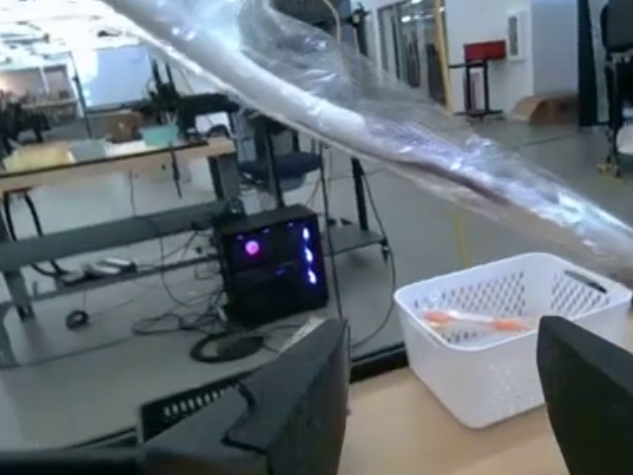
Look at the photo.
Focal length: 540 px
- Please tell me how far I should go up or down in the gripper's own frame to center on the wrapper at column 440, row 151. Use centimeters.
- 3.5 centimeters up
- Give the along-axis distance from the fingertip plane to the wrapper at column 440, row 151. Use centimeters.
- 1.3 centimeters
